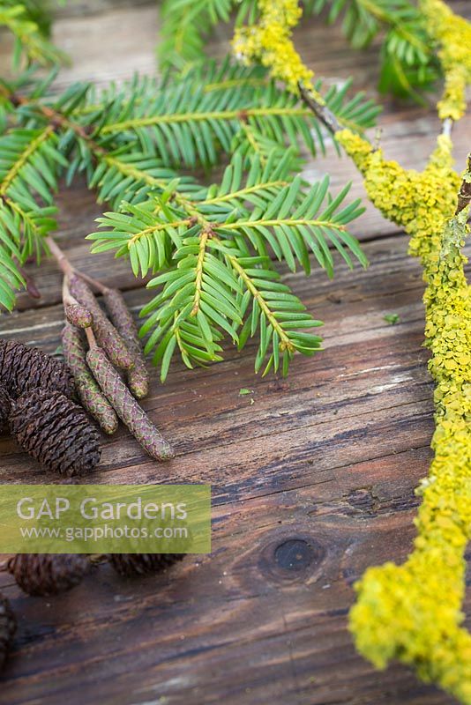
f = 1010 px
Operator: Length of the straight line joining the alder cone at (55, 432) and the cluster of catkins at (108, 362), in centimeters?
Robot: 2.1 cm.
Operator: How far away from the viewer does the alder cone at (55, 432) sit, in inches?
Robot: 8.0 in.
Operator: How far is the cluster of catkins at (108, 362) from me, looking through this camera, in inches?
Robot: 8.5 in.
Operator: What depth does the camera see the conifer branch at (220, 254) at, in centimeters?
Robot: 22.0 cm.
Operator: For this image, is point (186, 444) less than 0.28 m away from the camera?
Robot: Yes.
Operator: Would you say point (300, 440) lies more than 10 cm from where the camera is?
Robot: Yes.
